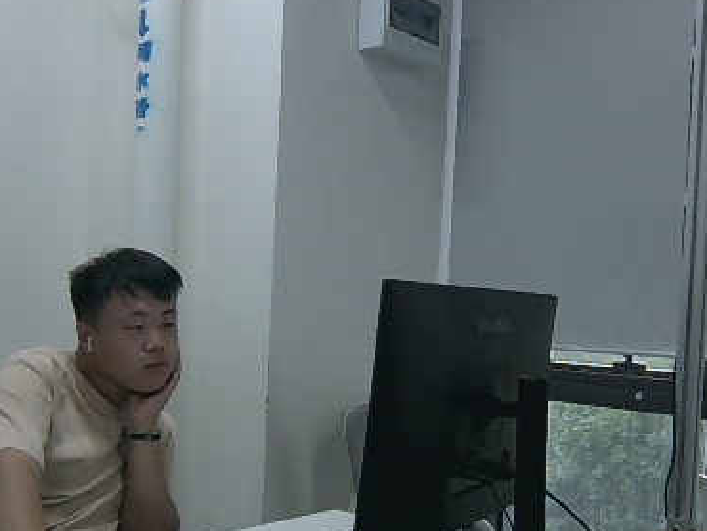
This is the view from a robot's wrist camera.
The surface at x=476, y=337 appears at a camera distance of 1.1 m.
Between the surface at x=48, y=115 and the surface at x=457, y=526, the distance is 1.9 m.
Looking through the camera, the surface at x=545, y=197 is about 2.7 m away.
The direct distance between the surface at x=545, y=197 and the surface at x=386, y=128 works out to 0.5 m.
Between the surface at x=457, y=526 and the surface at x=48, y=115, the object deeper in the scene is the surface at x=48, y=115.
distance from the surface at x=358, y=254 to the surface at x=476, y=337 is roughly 1.5 m
